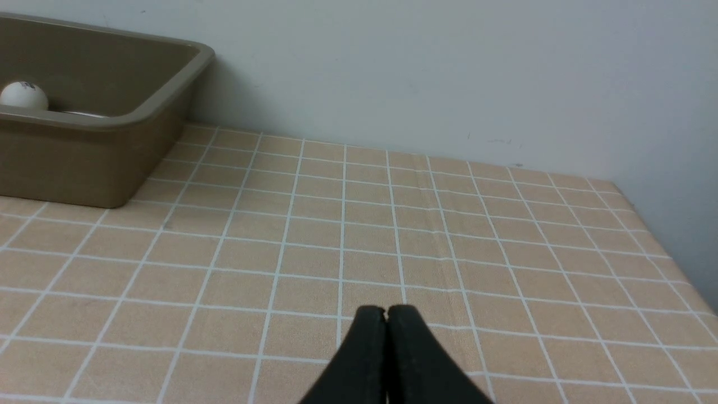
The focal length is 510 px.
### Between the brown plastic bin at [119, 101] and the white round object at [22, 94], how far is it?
8.8 centimeters

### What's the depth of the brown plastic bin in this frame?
55.6 centimeters

